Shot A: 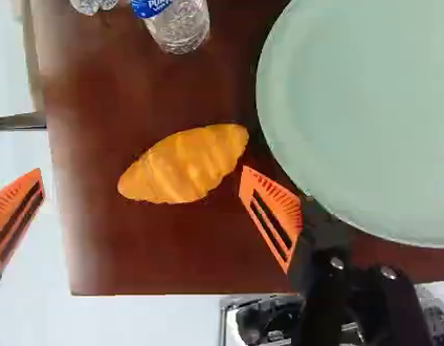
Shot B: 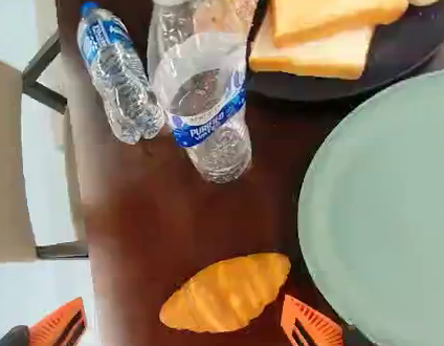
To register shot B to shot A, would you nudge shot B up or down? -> Up
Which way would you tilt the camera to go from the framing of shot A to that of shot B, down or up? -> Up
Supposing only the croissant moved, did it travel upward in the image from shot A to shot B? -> No
